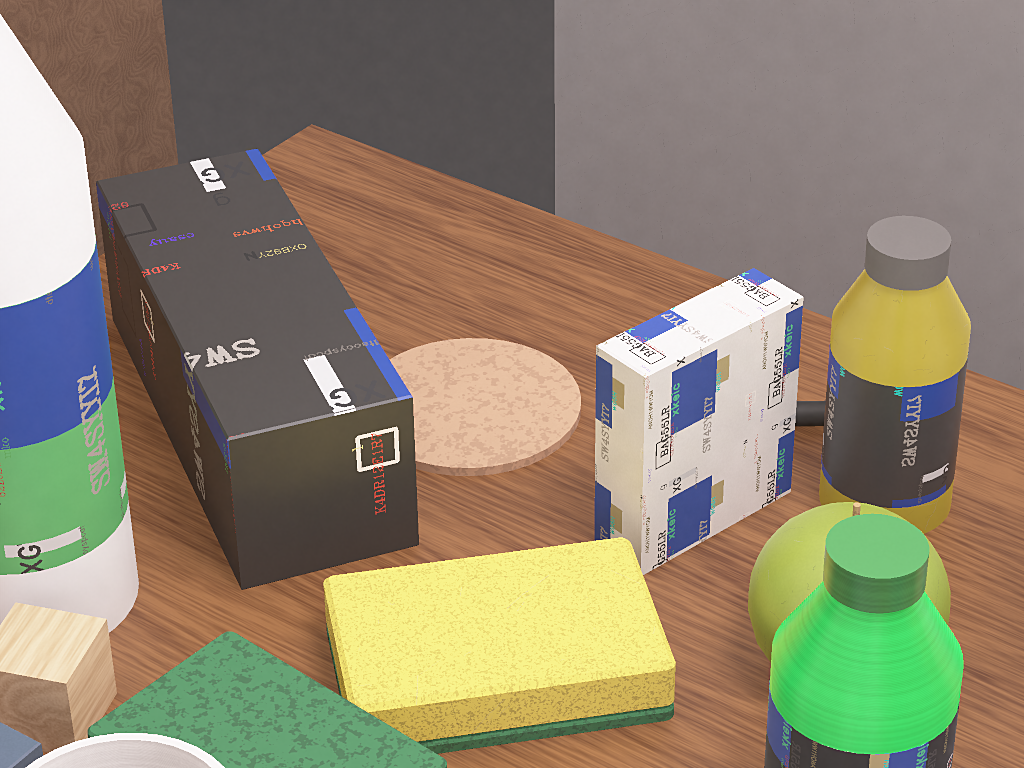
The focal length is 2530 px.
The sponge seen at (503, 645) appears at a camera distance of 868 mm.
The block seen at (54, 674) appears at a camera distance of 847 mm.
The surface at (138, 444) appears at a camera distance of 1010 mm.
